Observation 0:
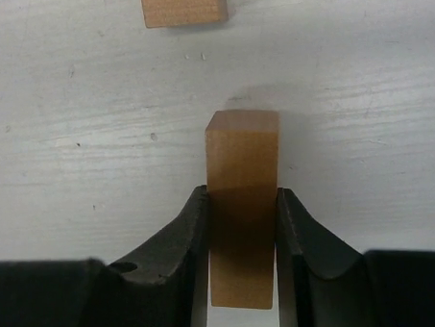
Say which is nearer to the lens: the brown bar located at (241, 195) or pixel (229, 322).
brown bar located at (241, 195)
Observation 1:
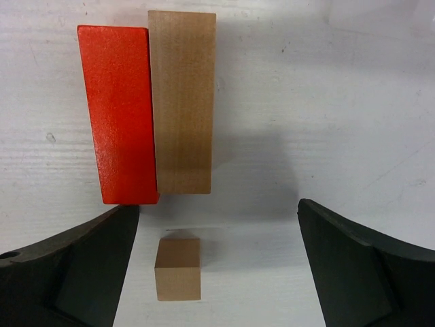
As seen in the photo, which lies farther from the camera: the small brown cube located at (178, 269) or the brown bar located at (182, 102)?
small brown cube
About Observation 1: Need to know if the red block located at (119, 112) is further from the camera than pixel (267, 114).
no
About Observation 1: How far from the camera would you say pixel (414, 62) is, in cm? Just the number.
12.9
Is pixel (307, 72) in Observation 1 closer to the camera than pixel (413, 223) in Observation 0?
yes
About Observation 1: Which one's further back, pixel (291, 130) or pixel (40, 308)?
pixel (291, 130)
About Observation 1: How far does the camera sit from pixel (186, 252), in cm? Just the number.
15.4
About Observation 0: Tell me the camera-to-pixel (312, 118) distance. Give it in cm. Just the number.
14.6
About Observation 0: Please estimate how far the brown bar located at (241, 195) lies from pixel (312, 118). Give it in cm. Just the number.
4.3
